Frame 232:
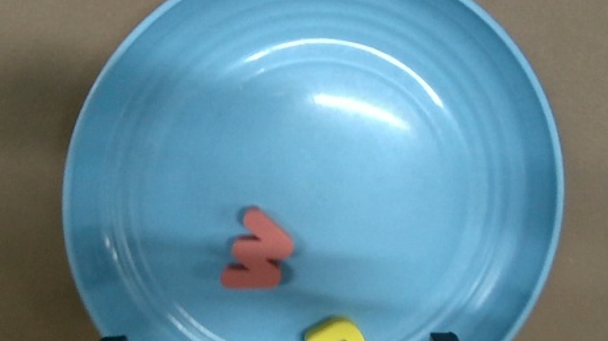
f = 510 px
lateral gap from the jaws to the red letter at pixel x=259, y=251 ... 1.1 cm left.
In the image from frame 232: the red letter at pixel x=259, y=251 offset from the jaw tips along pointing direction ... 4.9 cm.
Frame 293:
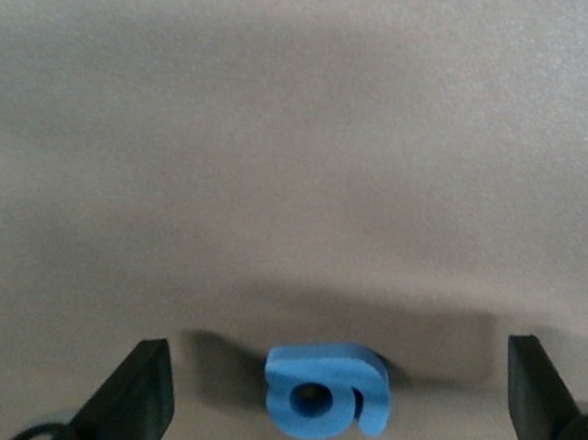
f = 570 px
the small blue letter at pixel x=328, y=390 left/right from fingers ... 0.3 cm left.
